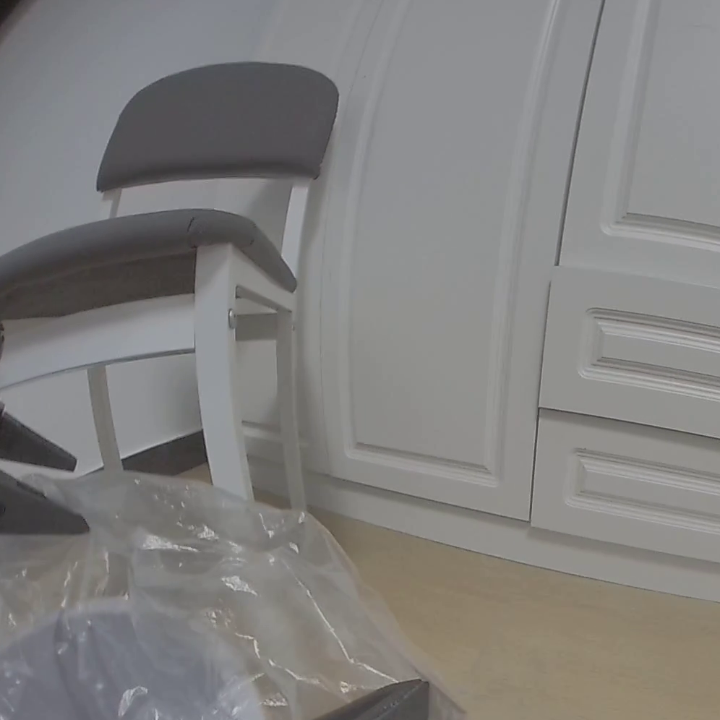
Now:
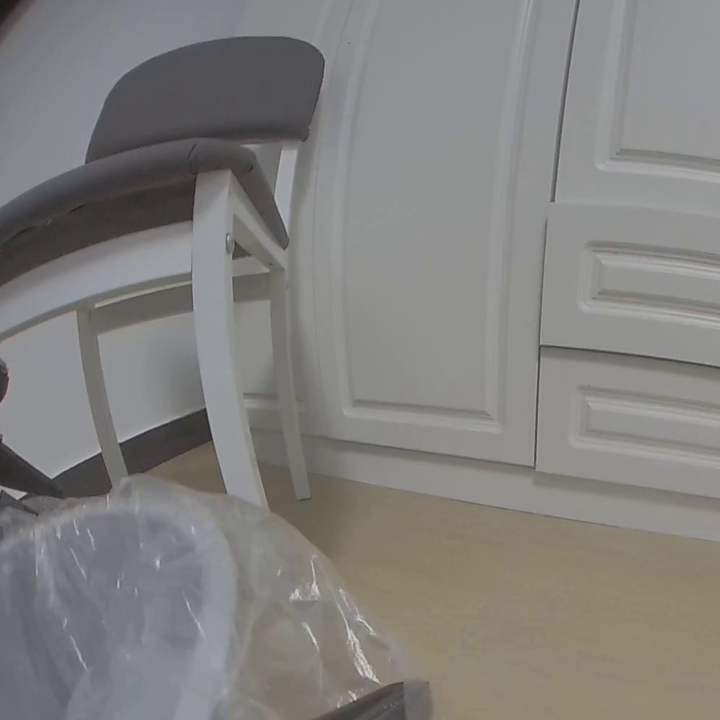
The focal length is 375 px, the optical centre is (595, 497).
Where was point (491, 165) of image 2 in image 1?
[498, 222]
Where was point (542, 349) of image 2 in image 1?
[541, 411]
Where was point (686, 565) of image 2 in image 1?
[672, 625]
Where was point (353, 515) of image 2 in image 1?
[350, 556]
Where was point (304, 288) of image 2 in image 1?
[311, 328]
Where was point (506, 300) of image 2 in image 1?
[507, 360]
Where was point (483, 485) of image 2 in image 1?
[479, 534]
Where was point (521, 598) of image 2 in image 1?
[510, 656]
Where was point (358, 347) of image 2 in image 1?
[362, 392]
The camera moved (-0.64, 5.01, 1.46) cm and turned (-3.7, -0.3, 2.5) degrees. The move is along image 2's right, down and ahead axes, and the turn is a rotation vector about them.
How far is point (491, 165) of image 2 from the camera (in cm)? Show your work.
Same point in image 1: (498, 222)
Lens distortion: too large to triangulate
Depth by eye ≈ 37.2 cm
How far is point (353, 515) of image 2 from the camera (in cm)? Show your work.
Same point in image 1: (350, 556)
Lens distortion: too large to triangulate
Depth by eye ≈ 53.5 cm
